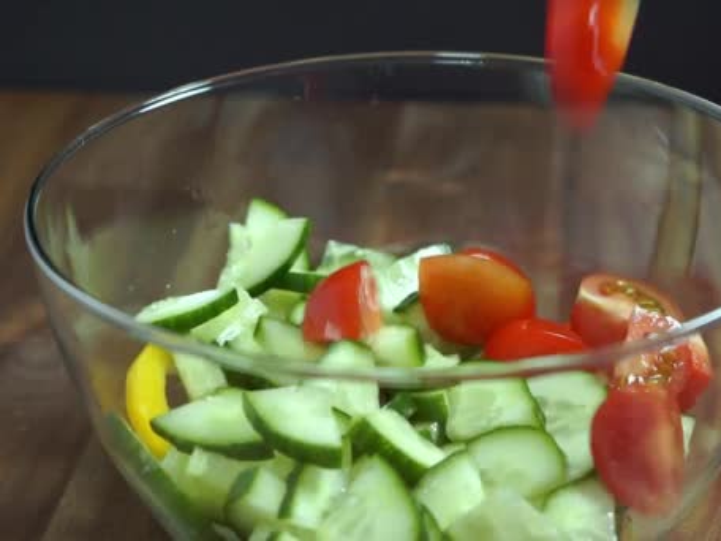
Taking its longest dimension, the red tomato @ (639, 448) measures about 4 cm.
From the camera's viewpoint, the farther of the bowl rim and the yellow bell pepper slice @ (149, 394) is the yellow bell pepper slice.
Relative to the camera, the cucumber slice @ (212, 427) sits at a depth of 63 cm.
